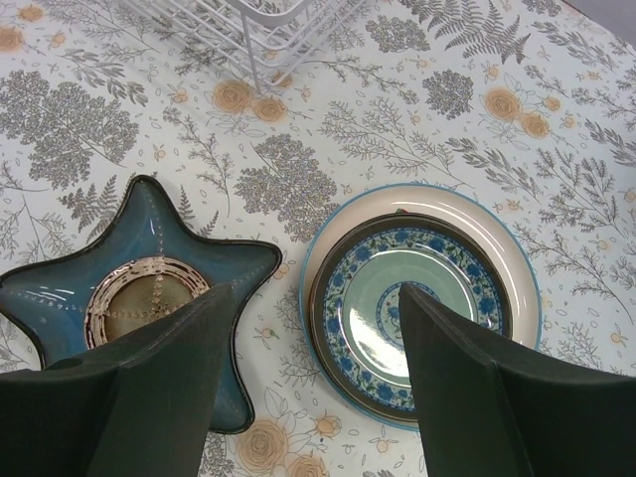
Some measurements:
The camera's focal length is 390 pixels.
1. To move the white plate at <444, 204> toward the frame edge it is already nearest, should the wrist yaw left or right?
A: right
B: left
B: left
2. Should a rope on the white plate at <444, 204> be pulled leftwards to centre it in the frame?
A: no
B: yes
B: yes
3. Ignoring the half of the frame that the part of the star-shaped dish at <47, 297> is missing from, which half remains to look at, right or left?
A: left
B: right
A: left
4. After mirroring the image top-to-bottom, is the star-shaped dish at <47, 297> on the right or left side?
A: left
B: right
A: left
